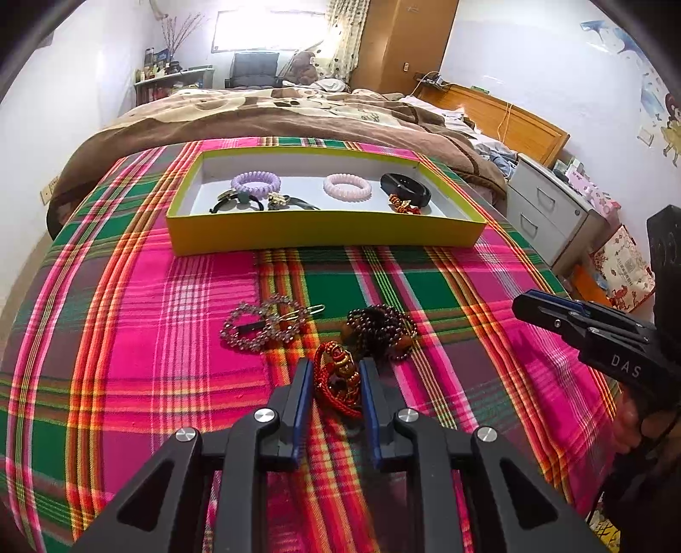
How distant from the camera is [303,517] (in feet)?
0.269

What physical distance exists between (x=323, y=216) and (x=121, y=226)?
194 millimetres

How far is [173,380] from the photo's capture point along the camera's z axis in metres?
0.112

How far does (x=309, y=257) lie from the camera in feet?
0.621

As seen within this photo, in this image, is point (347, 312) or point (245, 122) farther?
point (245, 122)

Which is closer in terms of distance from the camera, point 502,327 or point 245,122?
point 502,327

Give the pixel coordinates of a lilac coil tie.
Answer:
[256,182]

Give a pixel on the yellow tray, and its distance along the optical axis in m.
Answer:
(323,234), 0.189 m

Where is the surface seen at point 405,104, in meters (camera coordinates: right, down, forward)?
(0.398, -1.129, 1.180)

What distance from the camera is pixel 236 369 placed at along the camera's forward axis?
0.125 metres

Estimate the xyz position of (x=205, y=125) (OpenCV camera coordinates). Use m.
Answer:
(-0.382, -0.499, 0.565)

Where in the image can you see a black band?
(404,194)

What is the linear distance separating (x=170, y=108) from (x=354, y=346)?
1.073 m

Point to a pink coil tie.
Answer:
(347,186)

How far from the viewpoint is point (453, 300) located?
0.190 metres

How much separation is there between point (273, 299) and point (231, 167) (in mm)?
194

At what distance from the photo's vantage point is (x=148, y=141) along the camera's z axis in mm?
478

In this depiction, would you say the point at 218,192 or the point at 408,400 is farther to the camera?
the point at 218,192

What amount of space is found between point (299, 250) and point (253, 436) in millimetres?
148

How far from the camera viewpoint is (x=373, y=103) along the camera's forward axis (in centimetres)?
111.9

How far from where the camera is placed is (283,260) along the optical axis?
0.183 m

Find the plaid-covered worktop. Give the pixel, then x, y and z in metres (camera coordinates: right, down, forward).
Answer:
(128, 340), at (-0.124, 0.025, 0.117)

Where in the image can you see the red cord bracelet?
[338, 378]
